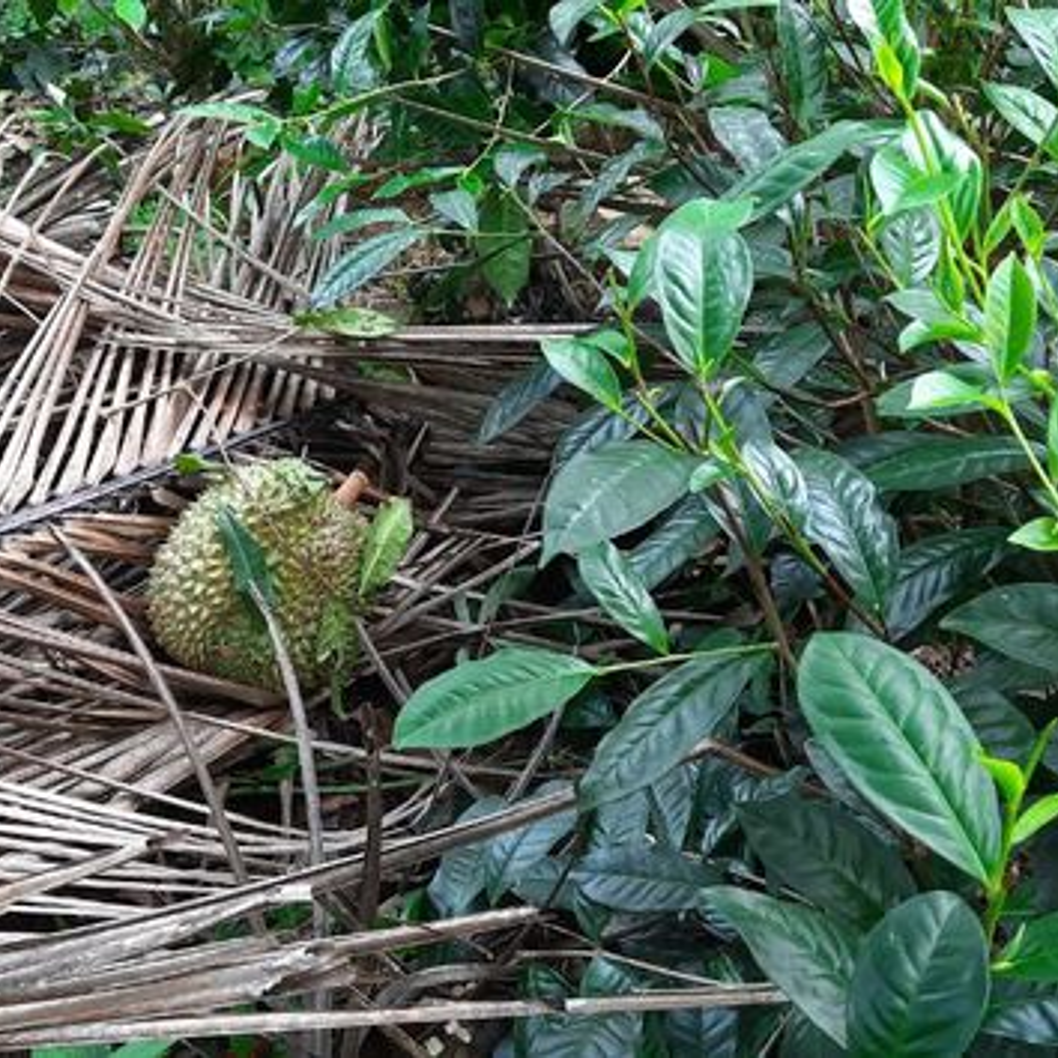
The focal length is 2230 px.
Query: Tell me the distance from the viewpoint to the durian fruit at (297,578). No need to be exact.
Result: Estimated at 1.7 m.
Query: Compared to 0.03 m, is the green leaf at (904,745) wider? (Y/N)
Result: Y.
